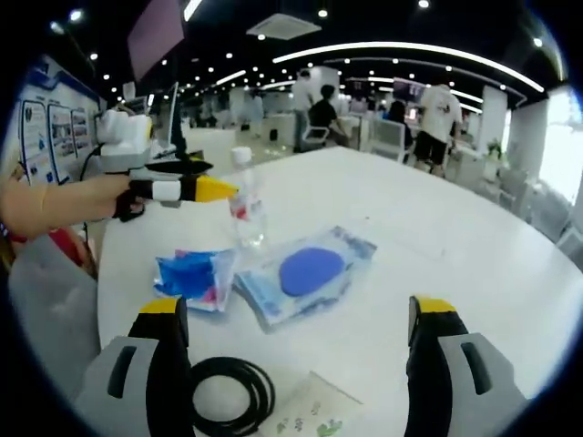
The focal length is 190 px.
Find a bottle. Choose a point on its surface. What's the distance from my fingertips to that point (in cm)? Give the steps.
Where the fingertips would meet: at (311, 293), depth ≈ 12.8 cm
Bottle: at (246, 205), depth ≈ 30.9 cm
Ahead = object depth - fingertip depth = 30.9 - 12.8 = 18.1 cm
Right of the fingertips ≈ -9.2 cm
Down from the fingertips ≈ -7.1 cm
Straight-line distance = √(ahead² + right² + down²) = √(18.1² + (-9.2)² + (-7.1)²) = 21.5 cm
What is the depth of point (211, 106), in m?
4.149
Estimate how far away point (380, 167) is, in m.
0.760
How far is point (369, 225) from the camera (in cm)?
39.9
